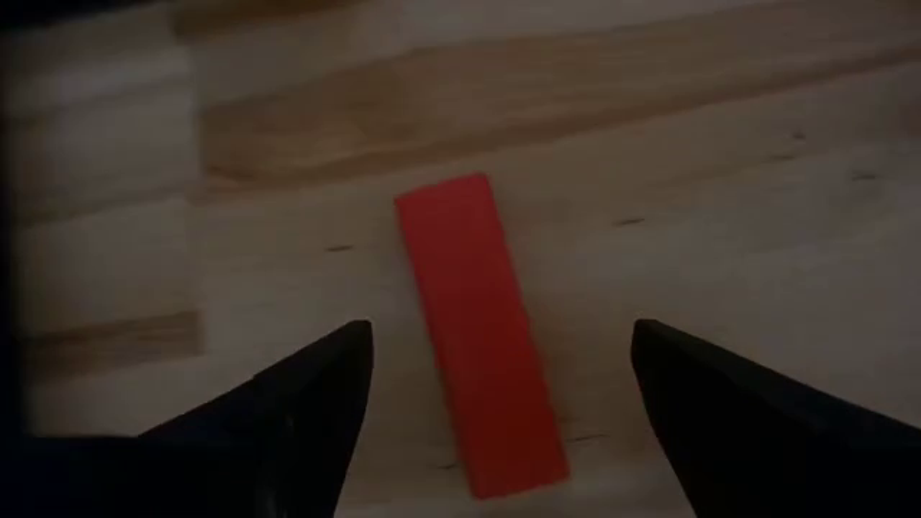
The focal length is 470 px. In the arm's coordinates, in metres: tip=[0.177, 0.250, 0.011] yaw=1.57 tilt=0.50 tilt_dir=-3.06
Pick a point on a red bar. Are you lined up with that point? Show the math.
Red bar: pixel (478, 331)
Spot straight below the gripper: (505, 343)
Gap right in the picture: about -0.007 m
Gap up in the picture: about 0.003 m
Picture right, in the arm's axes = (cos(yaw), sin(yaw)) = (cos(1.57), sin(1.57)) = (0.001, 1.000)
Picture up, in the arm's axes = (-sin(yaw), cos(yaw)) = (-1.000, 0.001)
Move = gap right * picture right + gap up * picture up = -0.007 * (0.001, 1.000) + 0.003 * (-1.000, 0.001) = (-0.003, -0.007) m
New position = tip + move = (0.177, 0.250) + (-0.003, -0.007) = (0.174, 0.243) m
Length of the move = sqrt((-0.003)^2 + (-0.007)^2) = 0.008 m
Lined up (within 0.02 m)? 0.008 < 0.02, so yes
